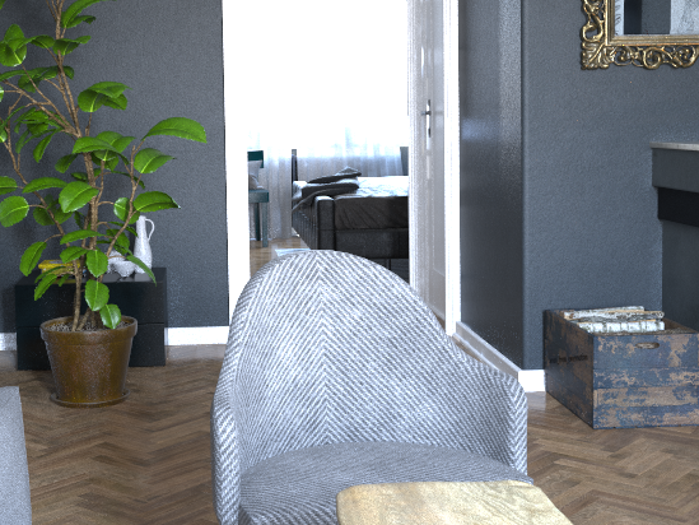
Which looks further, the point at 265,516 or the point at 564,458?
the point at 564,458

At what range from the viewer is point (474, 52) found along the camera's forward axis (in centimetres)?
516

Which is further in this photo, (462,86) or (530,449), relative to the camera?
(462,86)

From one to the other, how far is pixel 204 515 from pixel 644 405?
167cm

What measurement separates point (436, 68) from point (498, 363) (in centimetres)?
197

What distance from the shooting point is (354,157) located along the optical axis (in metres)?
10.1

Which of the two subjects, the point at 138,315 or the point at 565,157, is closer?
the point at 565,157

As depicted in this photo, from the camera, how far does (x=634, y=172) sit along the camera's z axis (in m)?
4.52

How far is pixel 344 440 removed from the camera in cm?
246

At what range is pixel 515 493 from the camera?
1697mm

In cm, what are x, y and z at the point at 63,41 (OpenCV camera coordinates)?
(-108, -83, 416)

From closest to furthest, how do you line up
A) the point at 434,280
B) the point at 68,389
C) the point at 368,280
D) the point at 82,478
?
the point at 368,280
the point at 82,478
the point at 68,389
the point at 434,280

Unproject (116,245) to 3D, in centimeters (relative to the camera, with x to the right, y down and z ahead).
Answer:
(-91, -7, 437)

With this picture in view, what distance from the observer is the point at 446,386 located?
2412 millimetres

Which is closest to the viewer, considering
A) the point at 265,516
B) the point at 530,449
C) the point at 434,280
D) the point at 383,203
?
the point at 265,516

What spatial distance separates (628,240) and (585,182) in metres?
0.29

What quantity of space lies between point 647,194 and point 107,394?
225cm

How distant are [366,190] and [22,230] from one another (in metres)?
2.86

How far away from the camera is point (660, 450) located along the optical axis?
3775 millimetres

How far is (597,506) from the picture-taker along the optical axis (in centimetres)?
325

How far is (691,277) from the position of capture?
14.2ft

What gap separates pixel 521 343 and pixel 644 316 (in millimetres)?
538

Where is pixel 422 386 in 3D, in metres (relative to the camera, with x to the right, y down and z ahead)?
(0.15, 0.26, 2.44)
